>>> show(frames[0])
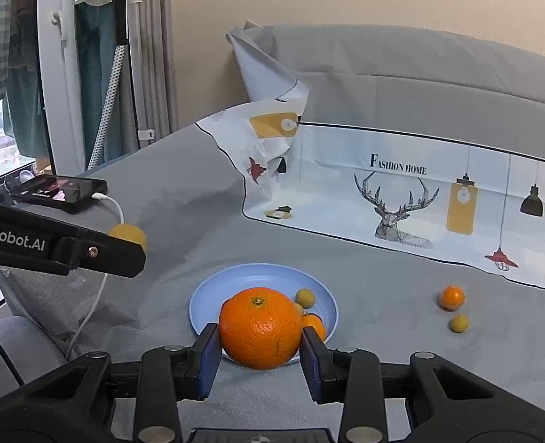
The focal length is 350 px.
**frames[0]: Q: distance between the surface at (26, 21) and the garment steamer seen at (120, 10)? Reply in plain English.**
From the surface at (26, 21) to the garment steamer seen at (120, 10) it is 36.9 in.

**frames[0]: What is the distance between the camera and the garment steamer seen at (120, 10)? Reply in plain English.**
The garment steamer seen at (120, 10) lies at roughly 28.5 in from the camera.

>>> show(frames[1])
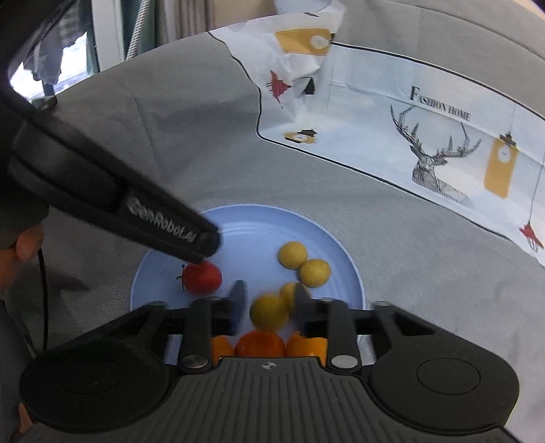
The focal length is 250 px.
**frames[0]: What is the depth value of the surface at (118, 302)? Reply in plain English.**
The surface at (118, 302) appears at a camera distance of 16.3 in.

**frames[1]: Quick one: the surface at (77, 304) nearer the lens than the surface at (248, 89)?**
Yep

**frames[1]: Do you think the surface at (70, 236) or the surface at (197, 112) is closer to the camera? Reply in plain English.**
When the surface at (70, 236) and the surface at (197, 112) are compared by distance to the camera, the closer is the surface at (70, 236).

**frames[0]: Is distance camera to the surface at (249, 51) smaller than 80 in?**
Yep

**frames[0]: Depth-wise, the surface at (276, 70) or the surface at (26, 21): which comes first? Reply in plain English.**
The surface at (276, 70) and the surface at (26, 21) differ in depth, and the closer of them is the surface at (276, 70).

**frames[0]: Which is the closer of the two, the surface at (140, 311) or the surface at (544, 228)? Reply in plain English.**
Between the surface at (544, 228) and the surface at (140, 311), the nearer to the camera turns out to be the surface at (140, 311).

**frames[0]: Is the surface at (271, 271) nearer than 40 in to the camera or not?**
Yep

